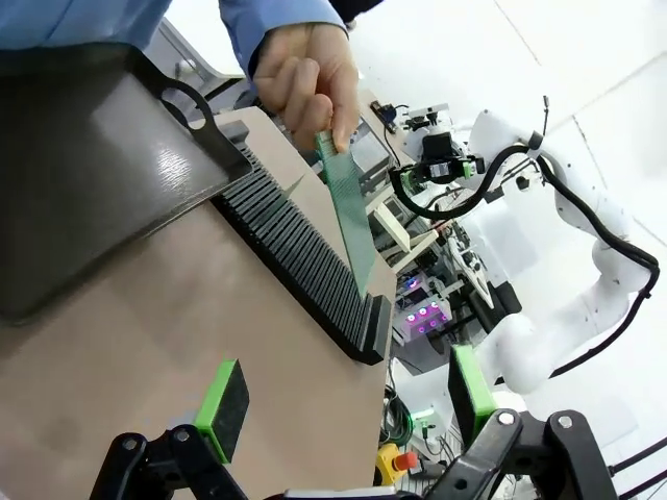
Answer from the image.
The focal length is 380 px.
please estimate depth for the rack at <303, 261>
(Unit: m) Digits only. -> 0.641
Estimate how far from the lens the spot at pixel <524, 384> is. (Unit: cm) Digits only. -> 73.2
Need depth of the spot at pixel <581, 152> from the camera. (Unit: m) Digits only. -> 3.550
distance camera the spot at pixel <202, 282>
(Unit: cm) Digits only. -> 45.5
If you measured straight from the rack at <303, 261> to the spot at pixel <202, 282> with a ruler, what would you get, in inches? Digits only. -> 8.6
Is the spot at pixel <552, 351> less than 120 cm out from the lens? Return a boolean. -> true
